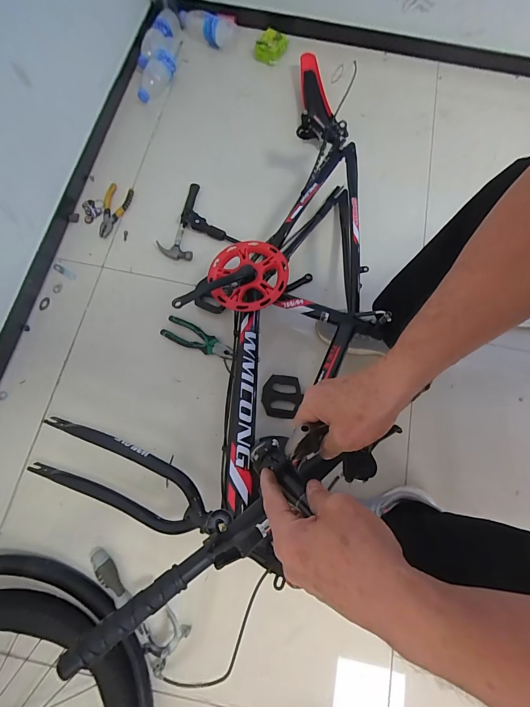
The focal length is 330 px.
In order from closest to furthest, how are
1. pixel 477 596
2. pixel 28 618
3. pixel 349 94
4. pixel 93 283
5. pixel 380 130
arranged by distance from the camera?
pixel 477 596
pixel 28 618
pixel 93 283
pixel 349 94
pixel 380 130

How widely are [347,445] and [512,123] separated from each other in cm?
135.4

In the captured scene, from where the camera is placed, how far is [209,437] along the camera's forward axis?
72.0 centimetres

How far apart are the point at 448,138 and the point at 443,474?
110.4 centimetres

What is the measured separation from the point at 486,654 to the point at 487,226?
0.288 m

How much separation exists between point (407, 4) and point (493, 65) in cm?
31.6

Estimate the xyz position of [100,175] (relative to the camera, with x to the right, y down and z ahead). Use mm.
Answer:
(-428, -463, 852)

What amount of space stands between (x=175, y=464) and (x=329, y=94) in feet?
3.680

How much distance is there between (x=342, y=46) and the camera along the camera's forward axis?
39.59 inches

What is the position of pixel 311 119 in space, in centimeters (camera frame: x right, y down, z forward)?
(10.6, -52.6, 73.6)

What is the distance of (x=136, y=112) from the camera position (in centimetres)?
89.1

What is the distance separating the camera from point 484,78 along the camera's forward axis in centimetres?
99.0

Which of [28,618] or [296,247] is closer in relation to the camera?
[28,618]

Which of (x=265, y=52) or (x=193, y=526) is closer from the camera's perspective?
(x=193, y=526)

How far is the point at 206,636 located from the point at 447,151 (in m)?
1.541

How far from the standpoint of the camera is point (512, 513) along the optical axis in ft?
2.415

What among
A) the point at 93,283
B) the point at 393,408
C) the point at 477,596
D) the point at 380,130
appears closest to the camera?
the point at 477,596

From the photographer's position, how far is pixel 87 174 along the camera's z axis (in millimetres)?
834

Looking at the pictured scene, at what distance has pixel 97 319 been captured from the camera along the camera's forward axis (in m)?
0.771

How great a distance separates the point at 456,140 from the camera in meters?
1.125

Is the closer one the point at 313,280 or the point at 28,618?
the point at 28,618

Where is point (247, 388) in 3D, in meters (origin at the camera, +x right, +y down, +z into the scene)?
(-0.034, 0.068, 0.631)

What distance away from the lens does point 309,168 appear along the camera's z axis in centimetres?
91.7
